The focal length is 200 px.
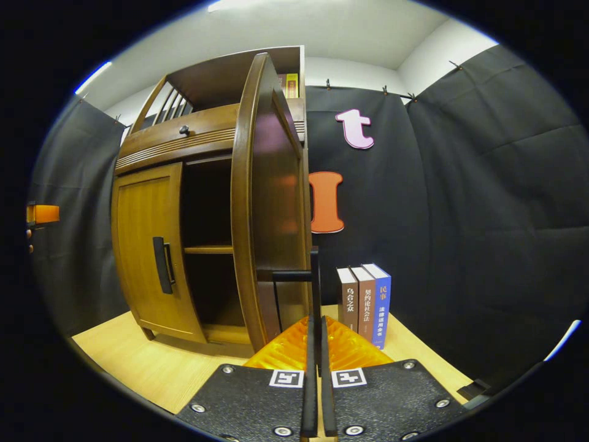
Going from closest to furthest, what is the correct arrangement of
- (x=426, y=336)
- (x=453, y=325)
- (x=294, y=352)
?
1. (x=294, y=352)
2. (x=453, y=325)
3. (x=426, y=336)

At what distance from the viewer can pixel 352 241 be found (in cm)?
94.2

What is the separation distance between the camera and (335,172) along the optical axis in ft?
3.16

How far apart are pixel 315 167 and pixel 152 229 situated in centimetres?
80.7

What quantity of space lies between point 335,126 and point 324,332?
111.8cm

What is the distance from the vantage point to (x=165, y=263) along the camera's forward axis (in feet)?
1.25

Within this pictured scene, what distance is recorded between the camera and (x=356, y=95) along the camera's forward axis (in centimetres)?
97.8

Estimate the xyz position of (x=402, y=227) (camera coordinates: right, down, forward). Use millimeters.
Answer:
(554, 36, 899)

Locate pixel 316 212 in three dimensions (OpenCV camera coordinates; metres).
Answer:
(0.108, -0.047, 0.968)

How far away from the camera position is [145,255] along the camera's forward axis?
40.8 centimetres

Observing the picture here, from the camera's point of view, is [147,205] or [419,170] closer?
[147,205]

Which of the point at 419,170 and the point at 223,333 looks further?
the point at 419,170

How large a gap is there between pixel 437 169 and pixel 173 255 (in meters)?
1.19

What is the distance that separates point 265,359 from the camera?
77mm

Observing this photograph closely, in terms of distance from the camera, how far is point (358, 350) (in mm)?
80

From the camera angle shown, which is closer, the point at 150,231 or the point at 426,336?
the point at 150,231

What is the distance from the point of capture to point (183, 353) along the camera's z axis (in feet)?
1.42

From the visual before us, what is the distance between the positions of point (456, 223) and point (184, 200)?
1.06 m

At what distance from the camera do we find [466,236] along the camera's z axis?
2.042 ft

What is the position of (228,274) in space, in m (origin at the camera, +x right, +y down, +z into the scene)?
(-0.289, 0.260, 0.790)

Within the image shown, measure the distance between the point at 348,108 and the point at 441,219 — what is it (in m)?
0.89

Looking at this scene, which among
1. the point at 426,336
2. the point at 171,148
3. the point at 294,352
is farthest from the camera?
the point at 426,336

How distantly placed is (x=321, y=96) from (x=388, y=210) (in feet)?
2.91
